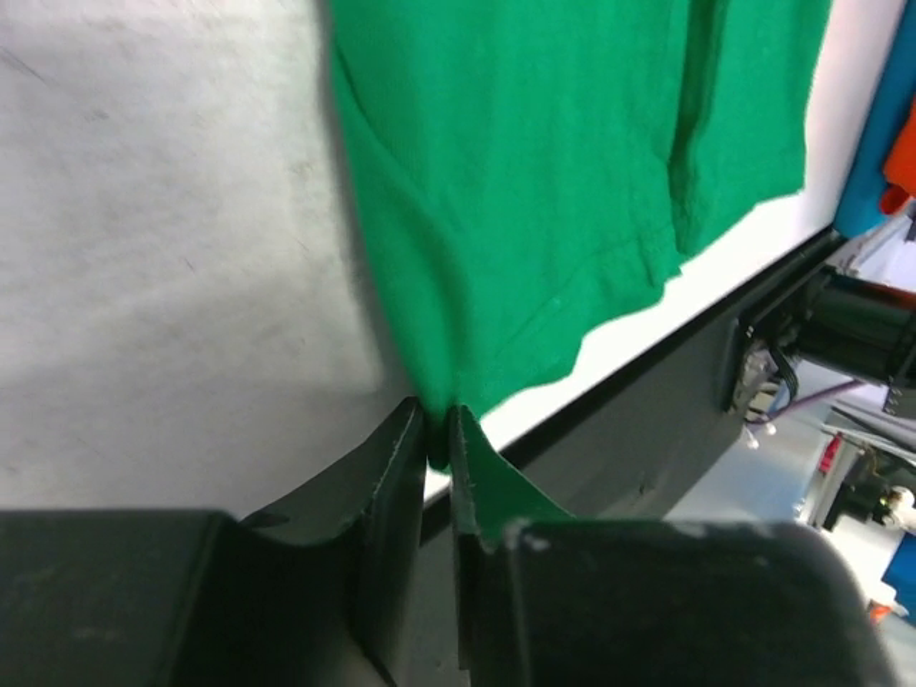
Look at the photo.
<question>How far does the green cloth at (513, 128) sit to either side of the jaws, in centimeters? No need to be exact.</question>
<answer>2 centimeters right.</answer>
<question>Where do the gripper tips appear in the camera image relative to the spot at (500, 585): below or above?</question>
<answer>Above.</answer>
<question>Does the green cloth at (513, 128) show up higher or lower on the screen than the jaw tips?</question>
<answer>Higher.</answer>
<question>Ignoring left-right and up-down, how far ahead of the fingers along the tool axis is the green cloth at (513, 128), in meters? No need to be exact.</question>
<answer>0.05 meters.</answer>
